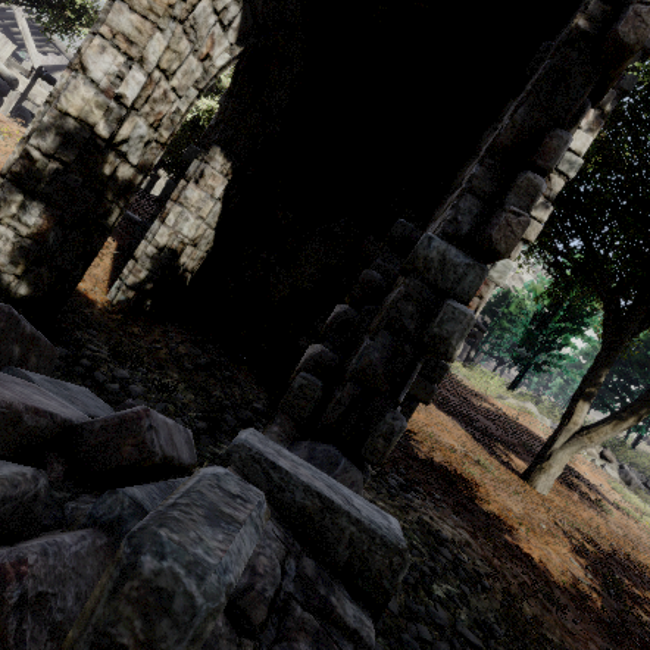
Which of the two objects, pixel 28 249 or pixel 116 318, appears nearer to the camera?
pixel 28 249

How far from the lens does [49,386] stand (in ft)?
9.09

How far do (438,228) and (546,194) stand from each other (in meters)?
5.80

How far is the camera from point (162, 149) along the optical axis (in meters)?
4.74

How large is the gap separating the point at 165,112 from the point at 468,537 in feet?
19.3

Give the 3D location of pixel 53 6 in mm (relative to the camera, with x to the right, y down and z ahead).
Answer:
(-6218, -7314, 10044)

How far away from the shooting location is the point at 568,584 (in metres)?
6.44

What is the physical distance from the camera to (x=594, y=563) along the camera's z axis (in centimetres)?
778

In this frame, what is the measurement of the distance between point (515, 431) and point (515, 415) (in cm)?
414

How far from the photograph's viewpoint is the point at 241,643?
1167 mm

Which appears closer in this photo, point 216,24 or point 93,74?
point 93,74

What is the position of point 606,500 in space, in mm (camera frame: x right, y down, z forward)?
(6984, 4339, 12500)

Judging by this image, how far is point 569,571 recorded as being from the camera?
6870 mm

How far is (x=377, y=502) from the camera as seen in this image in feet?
18.0

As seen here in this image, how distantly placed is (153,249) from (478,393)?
15283 millimetres

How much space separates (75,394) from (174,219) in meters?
3.91

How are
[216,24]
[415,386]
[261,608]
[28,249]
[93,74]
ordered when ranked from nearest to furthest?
[261,608] → [93,74] → [28,249] → [216,24] → [415,386]

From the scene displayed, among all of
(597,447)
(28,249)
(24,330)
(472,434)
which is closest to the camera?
(24,330)

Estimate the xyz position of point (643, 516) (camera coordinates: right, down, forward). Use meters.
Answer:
(8.55, 5.13, 13.61)

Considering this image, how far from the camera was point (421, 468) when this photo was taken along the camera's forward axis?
7.47m

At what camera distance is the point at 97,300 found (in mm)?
6276

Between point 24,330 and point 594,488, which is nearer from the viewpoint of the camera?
point 24,330

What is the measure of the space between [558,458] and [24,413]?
1023cm
